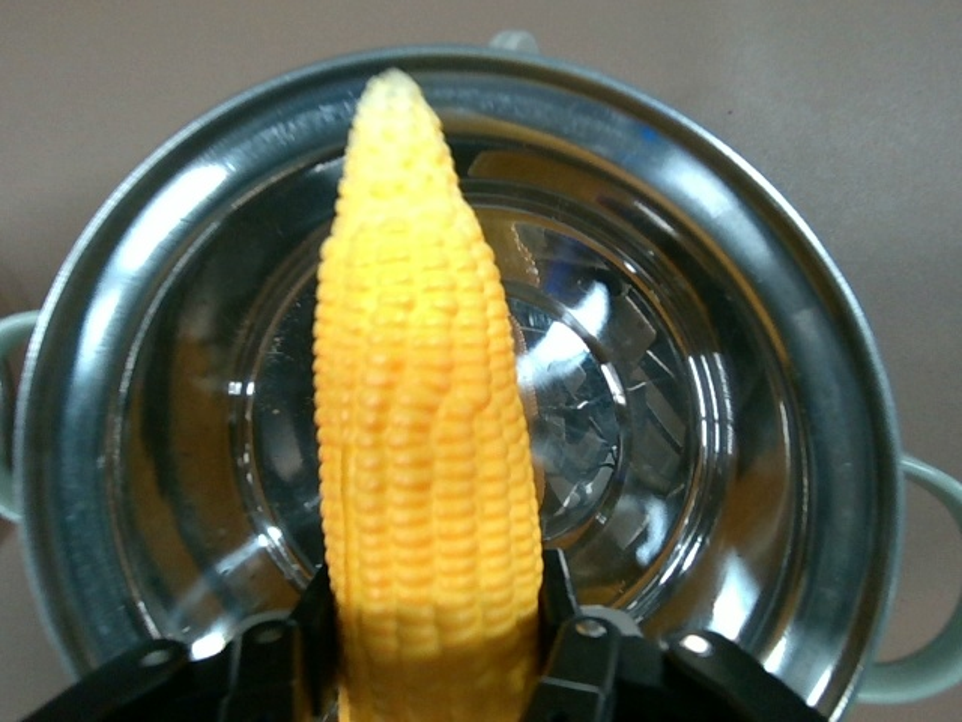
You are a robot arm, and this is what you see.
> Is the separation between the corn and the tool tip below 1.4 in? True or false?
false
